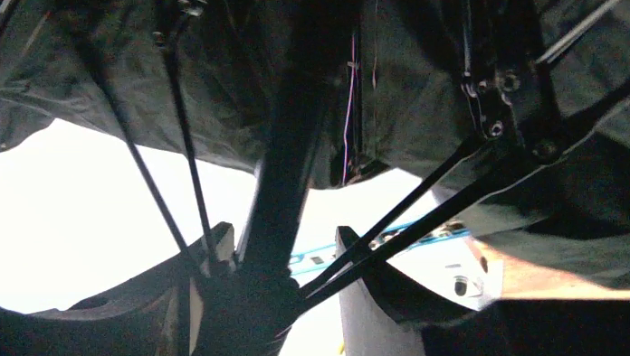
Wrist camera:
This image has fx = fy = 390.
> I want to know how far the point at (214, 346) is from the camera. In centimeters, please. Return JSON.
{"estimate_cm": 10.9}
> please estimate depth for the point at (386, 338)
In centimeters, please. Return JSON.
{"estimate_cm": 6.4}
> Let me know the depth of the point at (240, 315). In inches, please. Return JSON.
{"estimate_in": 4.4}
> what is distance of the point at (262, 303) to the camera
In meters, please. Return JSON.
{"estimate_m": 0.114}
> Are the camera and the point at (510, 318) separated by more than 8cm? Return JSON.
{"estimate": false}
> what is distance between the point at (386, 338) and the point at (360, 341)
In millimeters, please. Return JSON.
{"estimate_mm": 27}
